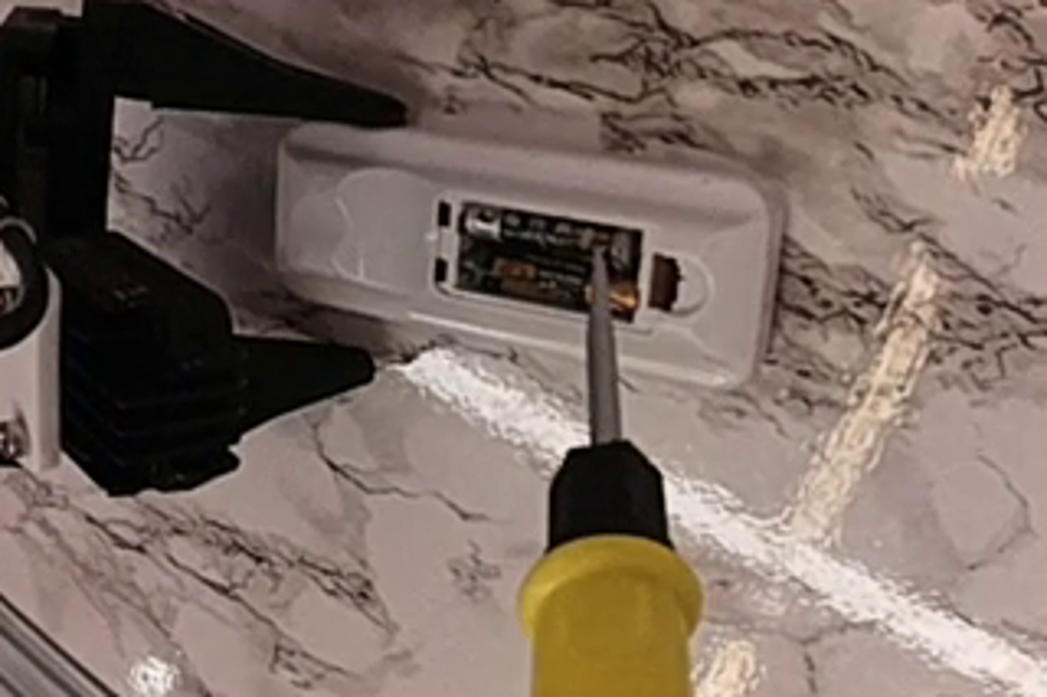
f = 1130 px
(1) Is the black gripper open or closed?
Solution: The gripper is open, with its two fingers apart.
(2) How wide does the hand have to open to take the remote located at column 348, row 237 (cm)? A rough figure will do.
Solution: 5 centimeters
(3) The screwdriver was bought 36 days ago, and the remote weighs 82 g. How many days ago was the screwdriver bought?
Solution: The screwdriver was bought 36 days ago.
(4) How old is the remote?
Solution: I can't tell the remote's age from a photo.
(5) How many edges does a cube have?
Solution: A cube has 12 edges.
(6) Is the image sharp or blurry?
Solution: Somewhat blurry.
